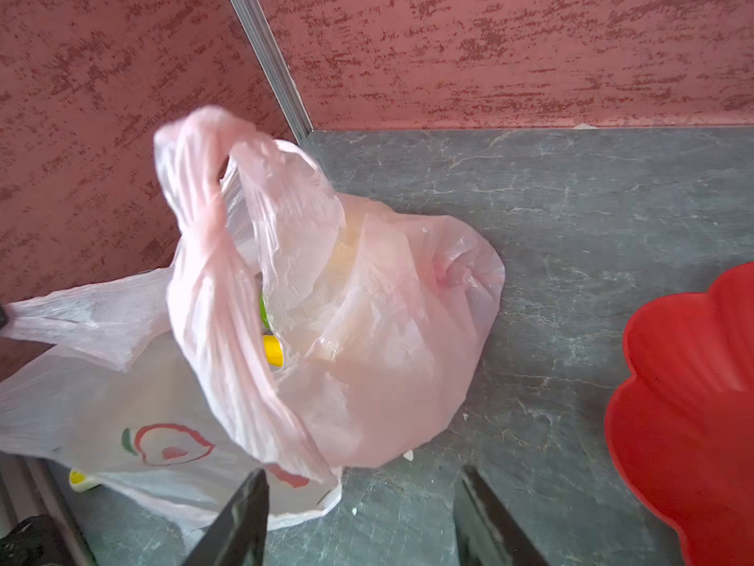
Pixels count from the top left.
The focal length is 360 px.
The gap from the gripper tips to the red flower-shaped dish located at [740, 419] is around thirty-two centimetres.
